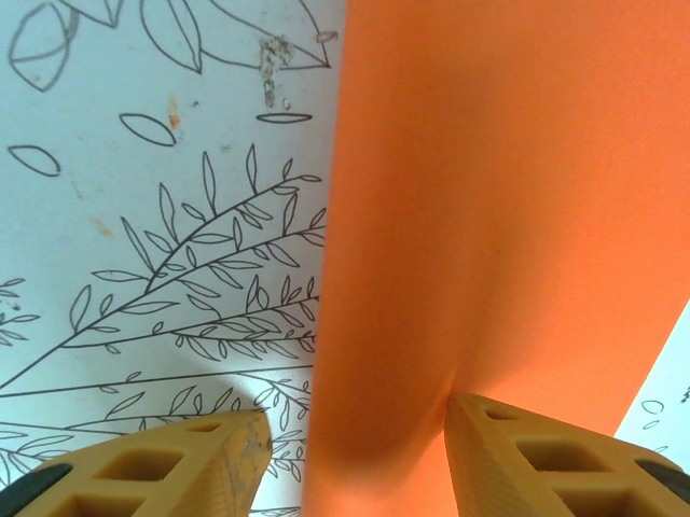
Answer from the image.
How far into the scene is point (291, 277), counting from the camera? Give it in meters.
0.074 meters

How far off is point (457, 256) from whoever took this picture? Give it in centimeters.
7.7 centimeters

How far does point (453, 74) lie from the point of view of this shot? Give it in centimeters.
6.2 centimeters

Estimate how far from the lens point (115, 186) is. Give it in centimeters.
6.1 centimeters

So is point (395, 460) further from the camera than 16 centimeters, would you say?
No

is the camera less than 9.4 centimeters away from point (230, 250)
Yes

